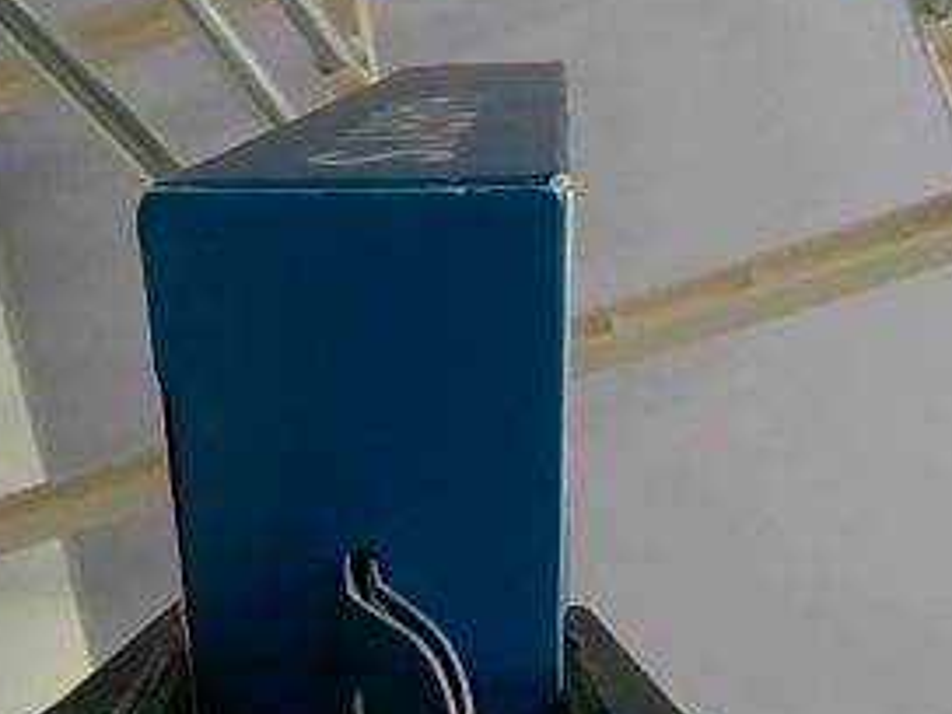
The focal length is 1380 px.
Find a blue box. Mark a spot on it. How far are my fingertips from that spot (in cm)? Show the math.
Where the fingertips would meet: pixel (394, 626), depth ≈ 14.9 cm
Blue box: pixel (358, 274), depth ≈ 10.4 cm
Ahead = object depth - fingertip depth = 10.4 - 14.9 = -4.5 cm
Right of the fingertips ≈ -0.1 cm
Down from the fingertips ≈ -3.2 cm
Distance = √(ahead² + right² + down²) = √((-4.5)² + (-0.1)² + (-3.2)²) = 5.5 cm
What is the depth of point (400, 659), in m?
0.110
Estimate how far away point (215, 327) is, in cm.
10.6
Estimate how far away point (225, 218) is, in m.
0.103
